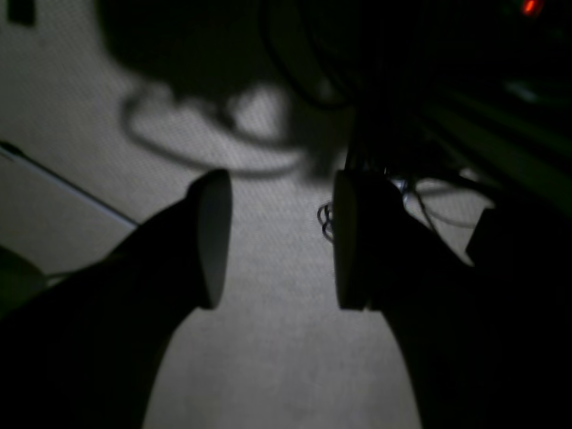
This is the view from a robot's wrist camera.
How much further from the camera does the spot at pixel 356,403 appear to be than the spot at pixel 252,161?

About 31.8cm.

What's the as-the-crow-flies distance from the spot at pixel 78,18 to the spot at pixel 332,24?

About 34.7cm.

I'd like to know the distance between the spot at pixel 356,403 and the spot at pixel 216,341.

About 41.4cm.

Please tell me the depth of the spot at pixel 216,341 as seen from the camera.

About 76.8cm.

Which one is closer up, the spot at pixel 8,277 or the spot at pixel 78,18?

The spot at pixel 78,18.

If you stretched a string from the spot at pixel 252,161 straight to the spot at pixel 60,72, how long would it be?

About 31.4cm.

